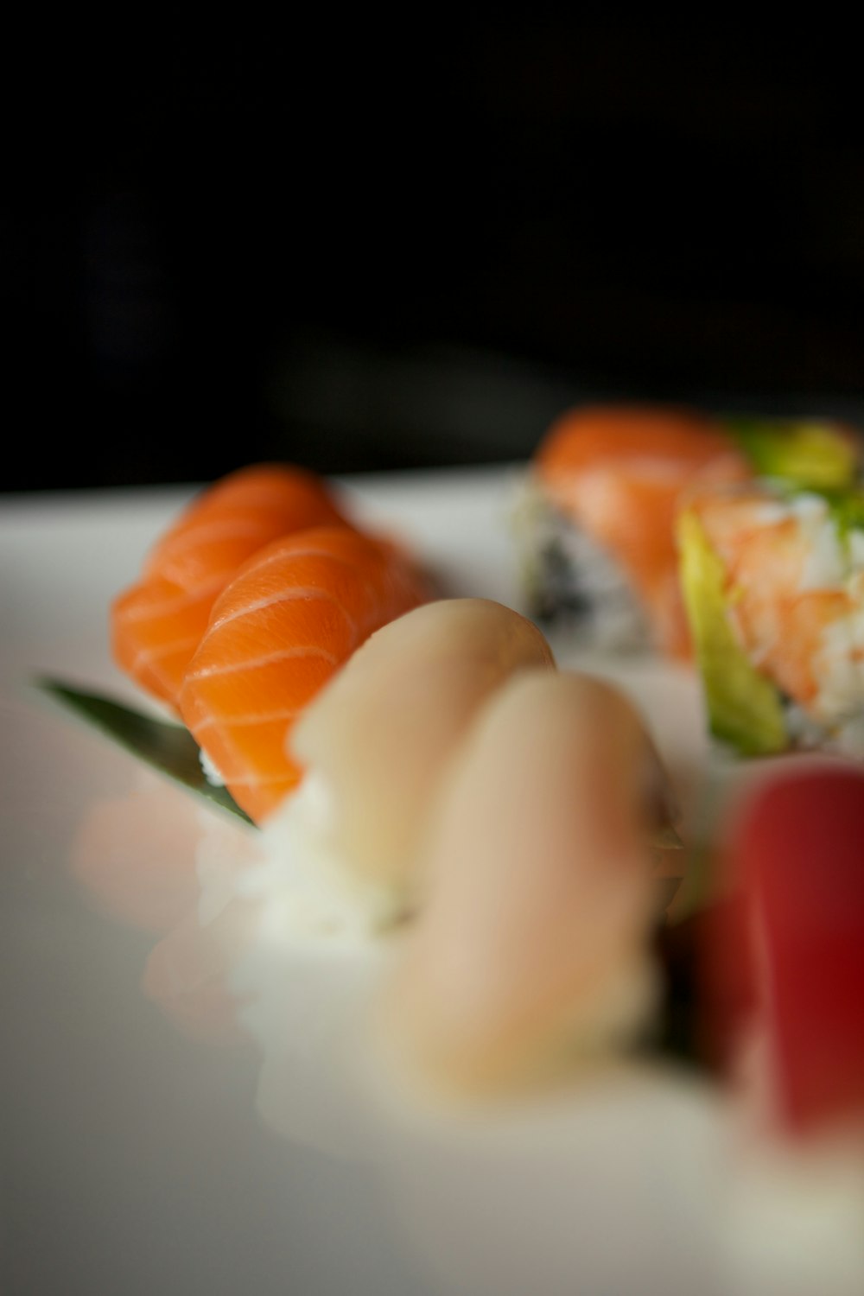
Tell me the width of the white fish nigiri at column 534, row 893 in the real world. 29 mm
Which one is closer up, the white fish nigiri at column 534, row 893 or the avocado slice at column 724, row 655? The white fish nigiri
